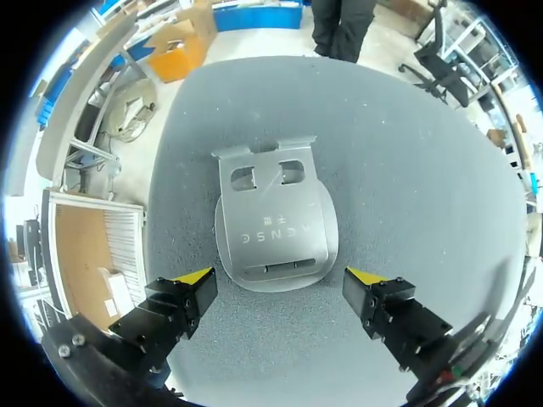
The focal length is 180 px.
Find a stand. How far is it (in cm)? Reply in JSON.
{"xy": [271, 230], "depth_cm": 10.4}
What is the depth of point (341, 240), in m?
0.13
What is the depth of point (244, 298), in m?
0.12
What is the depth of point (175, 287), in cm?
7.0
